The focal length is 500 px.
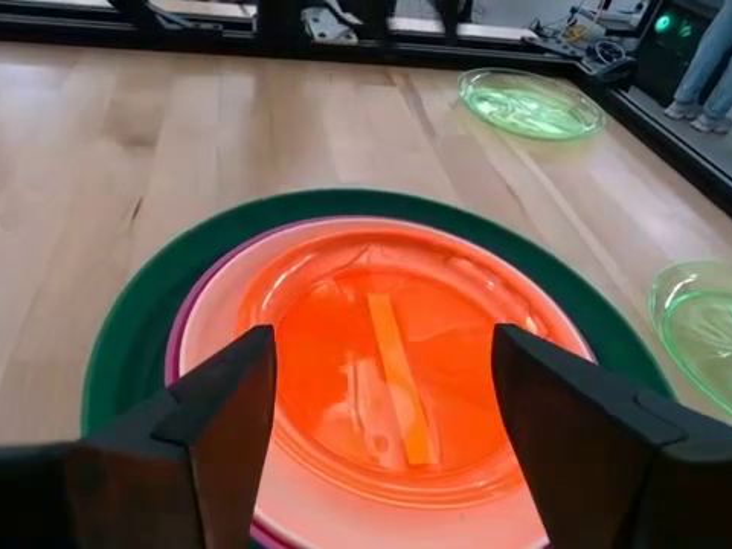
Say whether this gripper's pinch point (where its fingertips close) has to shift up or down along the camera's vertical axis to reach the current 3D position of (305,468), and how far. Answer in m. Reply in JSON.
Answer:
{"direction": "down", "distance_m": 0.054}

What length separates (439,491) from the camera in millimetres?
190

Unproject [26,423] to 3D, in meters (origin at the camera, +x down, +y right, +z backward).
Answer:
(0.064, -0.147, -0.204)

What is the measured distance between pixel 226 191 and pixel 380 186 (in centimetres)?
11.7

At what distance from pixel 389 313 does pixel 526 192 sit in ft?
0.697

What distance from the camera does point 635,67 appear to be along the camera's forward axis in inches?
24.02

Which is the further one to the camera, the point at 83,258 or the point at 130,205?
the point at 130,205

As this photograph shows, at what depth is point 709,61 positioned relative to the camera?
9.004ft

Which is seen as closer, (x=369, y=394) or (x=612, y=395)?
(x=612, y=395)

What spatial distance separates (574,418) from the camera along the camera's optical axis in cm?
7.6

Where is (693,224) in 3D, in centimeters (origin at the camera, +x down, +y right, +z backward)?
(-4.0, 26.6, -41.7)

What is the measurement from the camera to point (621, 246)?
378 millimetres

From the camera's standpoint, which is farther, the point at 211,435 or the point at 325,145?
the point at 325,145

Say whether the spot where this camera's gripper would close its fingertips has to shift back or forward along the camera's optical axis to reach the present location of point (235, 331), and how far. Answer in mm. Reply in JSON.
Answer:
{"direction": "forward", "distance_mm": 103}

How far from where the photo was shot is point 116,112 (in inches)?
16.26

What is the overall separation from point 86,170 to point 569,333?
1.093 ft

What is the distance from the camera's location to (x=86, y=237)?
0.294 metres

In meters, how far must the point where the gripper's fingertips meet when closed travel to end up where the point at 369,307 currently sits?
0.152

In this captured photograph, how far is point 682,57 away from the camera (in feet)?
9.958

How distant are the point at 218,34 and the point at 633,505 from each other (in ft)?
1.898

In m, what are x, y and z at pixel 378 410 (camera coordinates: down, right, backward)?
(0.061, 0.005, -0.221)

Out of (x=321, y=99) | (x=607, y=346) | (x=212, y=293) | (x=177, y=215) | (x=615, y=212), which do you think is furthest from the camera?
(x=321, y=99)

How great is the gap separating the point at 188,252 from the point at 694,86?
3.393m

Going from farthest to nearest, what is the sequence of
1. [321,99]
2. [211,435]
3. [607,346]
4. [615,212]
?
[321,99]
[615,212]
[607,346]
[211,435]

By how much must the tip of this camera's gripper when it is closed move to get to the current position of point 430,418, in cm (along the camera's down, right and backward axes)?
(4.6, 2.5, -11.4)

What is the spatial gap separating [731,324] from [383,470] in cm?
26.8

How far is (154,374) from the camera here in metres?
0.200
